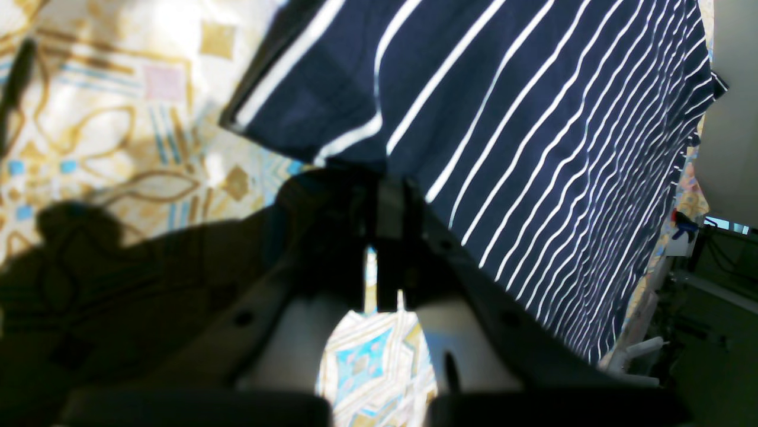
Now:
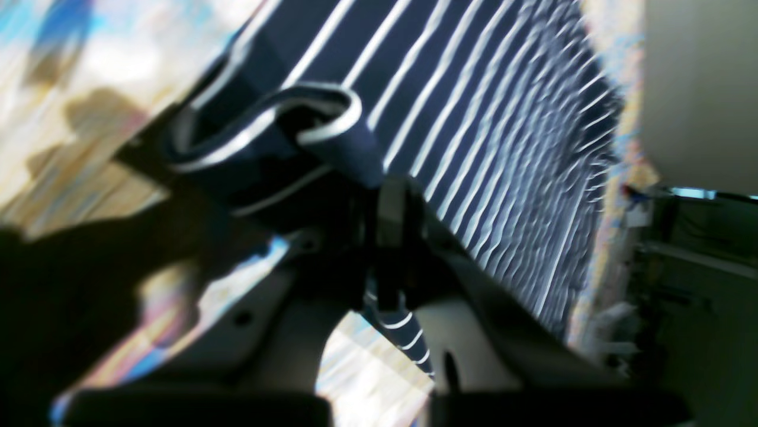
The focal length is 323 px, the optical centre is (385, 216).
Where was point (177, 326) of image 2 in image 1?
hidden
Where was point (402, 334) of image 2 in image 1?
hidden
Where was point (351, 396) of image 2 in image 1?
out of view
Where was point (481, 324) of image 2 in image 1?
on the gripper
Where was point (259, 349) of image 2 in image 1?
on the gripper
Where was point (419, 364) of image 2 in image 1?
hidden
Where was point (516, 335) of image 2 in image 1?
on the gripper
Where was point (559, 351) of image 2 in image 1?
on the gripper
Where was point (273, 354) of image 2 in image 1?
on the gripper
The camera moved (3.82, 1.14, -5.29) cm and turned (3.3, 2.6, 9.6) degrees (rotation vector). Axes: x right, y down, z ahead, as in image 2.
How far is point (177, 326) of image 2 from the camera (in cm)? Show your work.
Match in image 1: hidden, so can't triangulate
Depth by eye: about 13.3 cm
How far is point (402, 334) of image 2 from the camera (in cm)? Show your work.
Match in image 1: hidden, so can't triangulate
Depth by eye: about 24.3 cm
